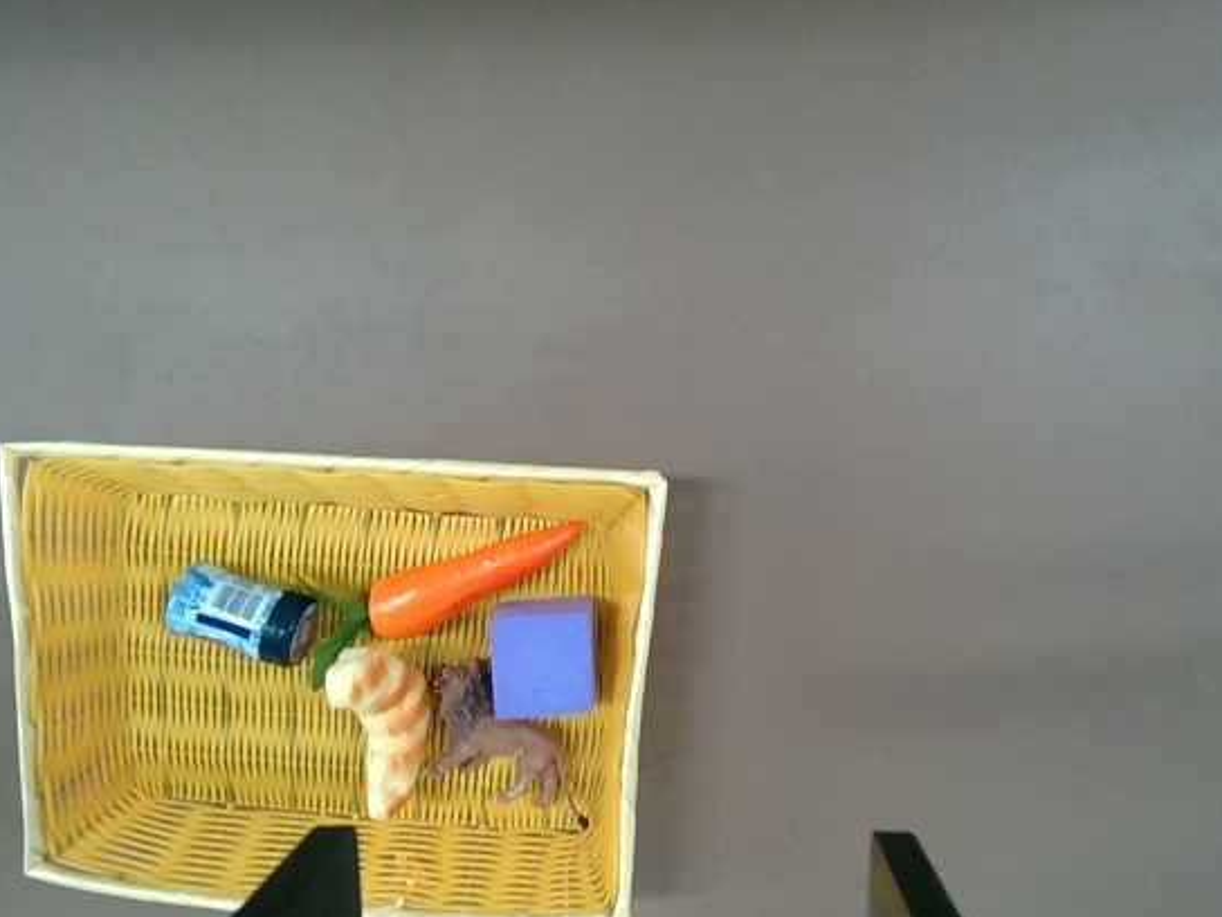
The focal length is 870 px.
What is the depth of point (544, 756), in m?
0.566
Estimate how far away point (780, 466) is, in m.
0.565
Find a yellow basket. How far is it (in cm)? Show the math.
Pixel: (93, 834)
Edge pixels: (16, 675), (640, 701)
Size in the image = sqrt((640 - 16)^2 + (701 - 675)^2) = 625 px
Actual size: about 38.3 cm
Depth = focal length * actual size / size in the image = 870 * 38.3 / 625 = 53.3 cm
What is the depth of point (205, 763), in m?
0.596
